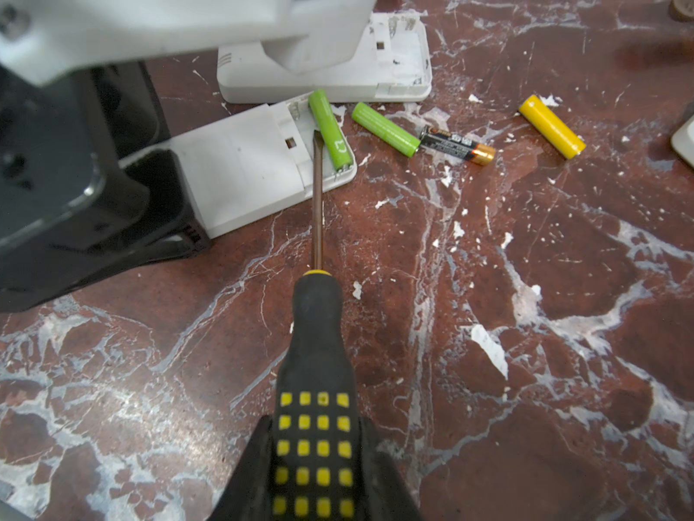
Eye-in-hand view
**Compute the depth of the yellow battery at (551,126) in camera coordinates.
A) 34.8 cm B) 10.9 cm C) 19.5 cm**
C

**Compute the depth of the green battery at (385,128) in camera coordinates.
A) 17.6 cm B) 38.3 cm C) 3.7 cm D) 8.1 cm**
A

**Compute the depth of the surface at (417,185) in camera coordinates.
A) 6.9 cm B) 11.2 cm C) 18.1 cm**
C

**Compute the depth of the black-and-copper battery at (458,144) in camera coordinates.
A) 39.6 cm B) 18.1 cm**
B

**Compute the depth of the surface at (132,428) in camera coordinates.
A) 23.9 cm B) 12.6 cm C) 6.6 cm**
B

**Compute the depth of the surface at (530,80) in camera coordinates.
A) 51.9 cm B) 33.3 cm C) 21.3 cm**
C

